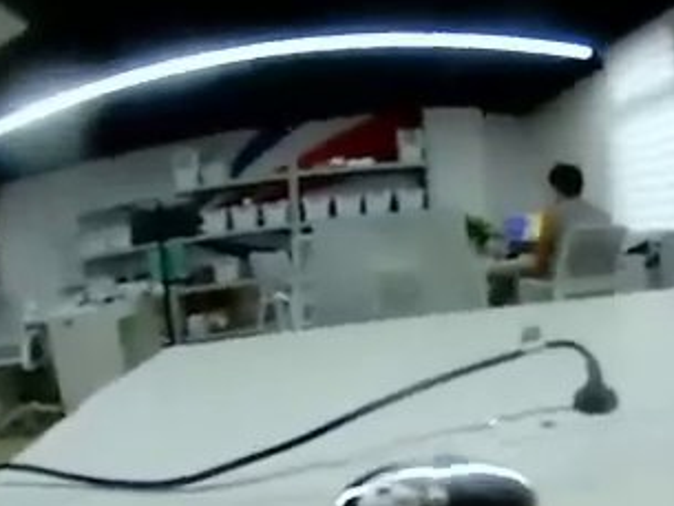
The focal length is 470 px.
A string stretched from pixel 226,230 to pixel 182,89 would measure one hundred seventy-two centimetres.
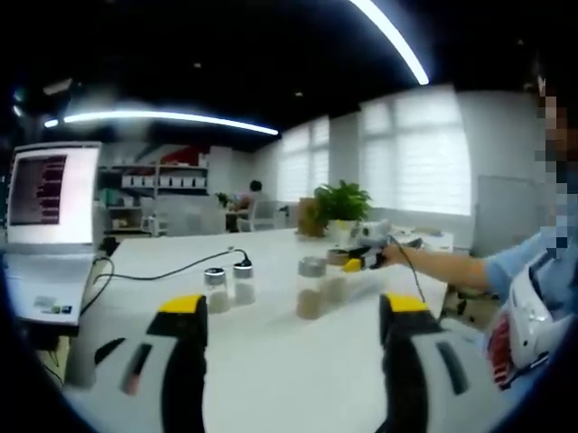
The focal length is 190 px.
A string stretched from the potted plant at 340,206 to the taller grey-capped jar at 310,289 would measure seventy-nine centimetres.
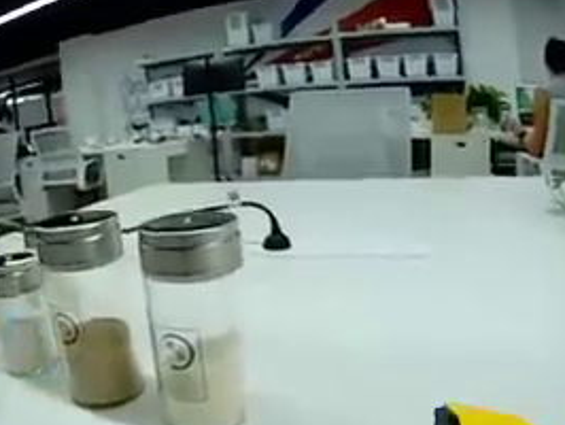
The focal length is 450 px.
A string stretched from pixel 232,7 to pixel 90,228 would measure five hundred sixty-three centimetres.
